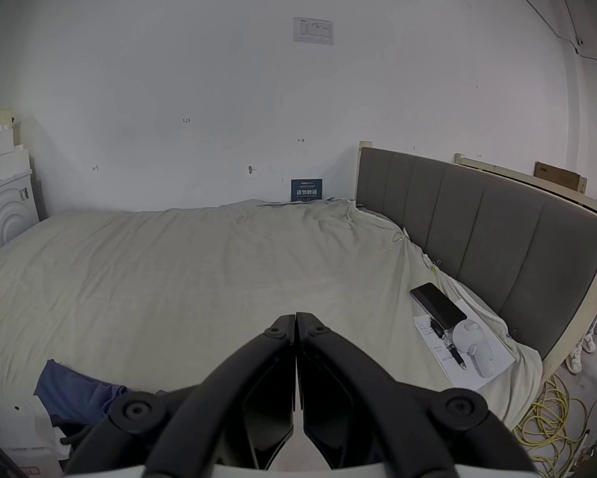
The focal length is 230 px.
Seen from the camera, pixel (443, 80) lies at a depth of 1.070 m.
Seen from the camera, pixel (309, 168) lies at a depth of 1.212 m.
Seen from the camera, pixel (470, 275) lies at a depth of 0.460 m.
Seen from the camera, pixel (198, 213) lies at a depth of 1.028 m.
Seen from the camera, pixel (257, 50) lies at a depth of 0.884 m.
